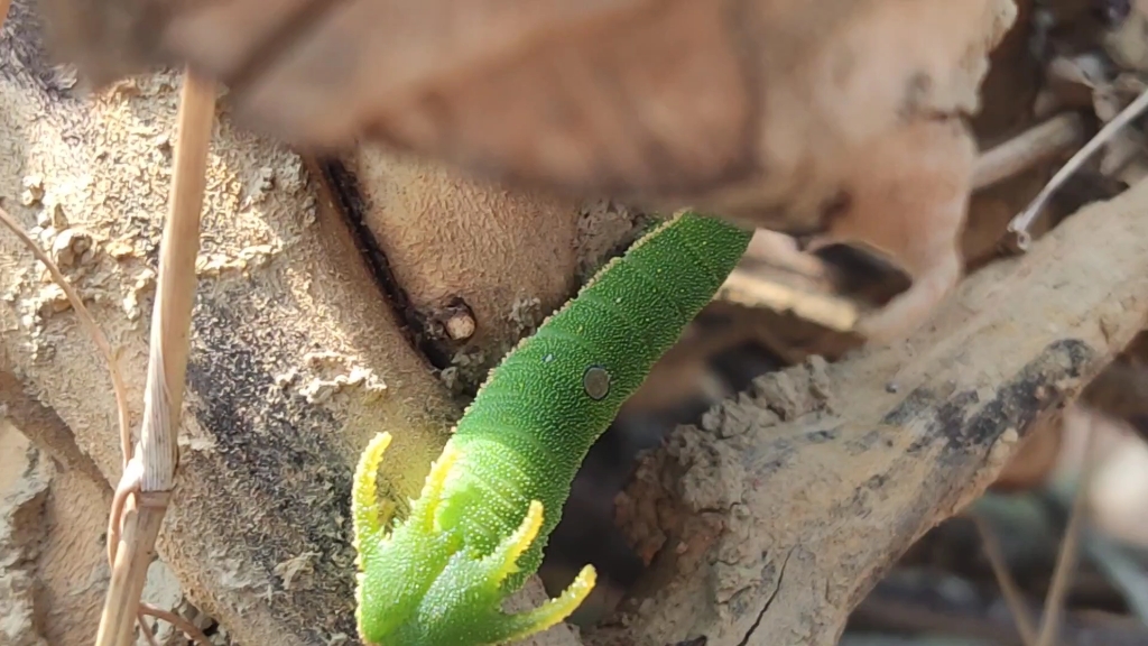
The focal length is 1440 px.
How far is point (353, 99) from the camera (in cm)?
5.3
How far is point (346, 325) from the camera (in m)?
0.086
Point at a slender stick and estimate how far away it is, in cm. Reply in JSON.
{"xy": [1068, 545], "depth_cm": 12.7}
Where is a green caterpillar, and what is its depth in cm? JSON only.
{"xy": [527, 451], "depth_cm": 8.6}
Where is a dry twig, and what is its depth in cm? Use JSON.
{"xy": [1029, 149], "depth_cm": 12.7}
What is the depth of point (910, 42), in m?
0.052
